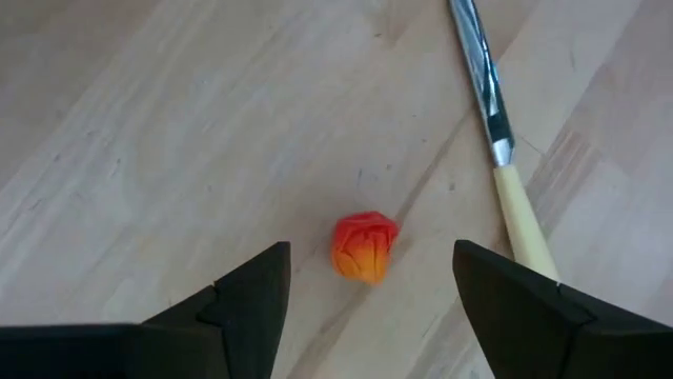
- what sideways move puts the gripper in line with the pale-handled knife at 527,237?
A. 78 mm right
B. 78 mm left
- A
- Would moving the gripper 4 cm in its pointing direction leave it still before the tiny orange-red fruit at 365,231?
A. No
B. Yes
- A
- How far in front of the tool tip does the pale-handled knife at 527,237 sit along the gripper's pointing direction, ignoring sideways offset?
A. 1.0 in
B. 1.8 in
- B
